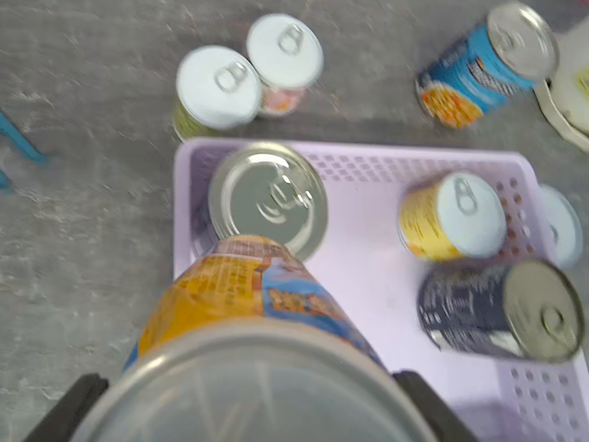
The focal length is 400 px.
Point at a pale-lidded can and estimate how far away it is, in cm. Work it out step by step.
Pixel: (504, 56)
Endpoints: (465, 35), (506, 100)
Apparent size = √((506 − 465)² + (100 − 35)²) = 77 px
Real size ≈ 7.4 cm
Depth = focal length × real size / apparent size = 400 × 7.4 / 77 = 38.4 cm
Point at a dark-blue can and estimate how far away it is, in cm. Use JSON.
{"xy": [504, 310], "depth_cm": 30.2}
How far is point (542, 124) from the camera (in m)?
0.518
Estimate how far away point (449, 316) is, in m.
0.356
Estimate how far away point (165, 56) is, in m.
0.414
